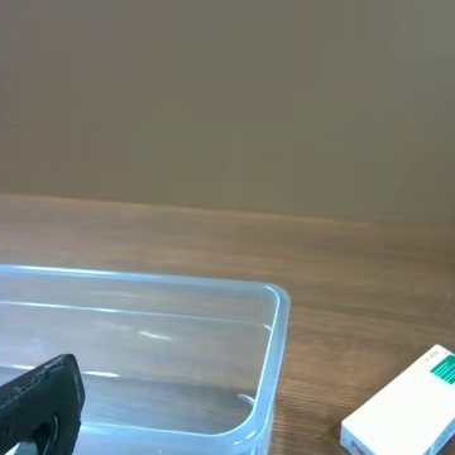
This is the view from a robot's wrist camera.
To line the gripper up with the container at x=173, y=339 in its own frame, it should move 9.3 cm left and 14.5 cm down.
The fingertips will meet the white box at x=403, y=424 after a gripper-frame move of 7.6 cm right, 16.3 cm down and 12.3 cm forward.
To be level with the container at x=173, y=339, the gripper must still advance 18.5 cm.
